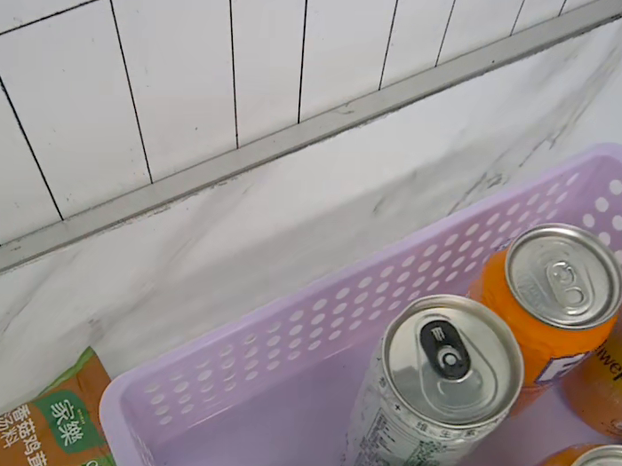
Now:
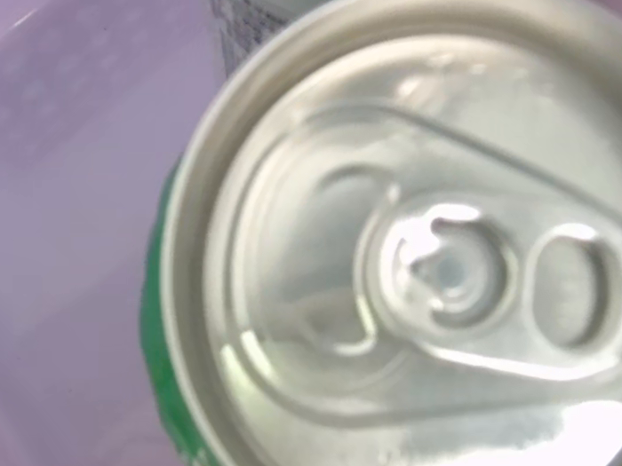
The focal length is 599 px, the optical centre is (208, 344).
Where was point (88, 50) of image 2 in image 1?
[276, 417]
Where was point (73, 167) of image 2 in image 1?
out of view
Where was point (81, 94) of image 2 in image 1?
[271, 437]
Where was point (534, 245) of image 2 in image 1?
out of view
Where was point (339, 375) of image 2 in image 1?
out of view
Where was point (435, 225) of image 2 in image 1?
out of view
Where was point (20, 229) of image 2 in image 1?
out of view
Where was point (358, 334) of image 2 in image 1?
out of view
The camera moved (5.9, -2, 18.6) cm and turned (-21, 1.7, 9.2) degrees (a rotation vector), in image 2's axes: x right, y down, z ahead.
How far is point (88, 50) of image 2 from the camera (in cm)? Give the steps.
Same point in image 1: (276, 417)
Lens distortion: small, but non-square pixels can throw off triangulation
Depth ≈ 16.6 cm
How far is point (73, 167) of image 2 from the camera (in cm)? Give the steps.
Same point in image 1: out of view, so can't triangulate
Depth ≈ 16.5 cm
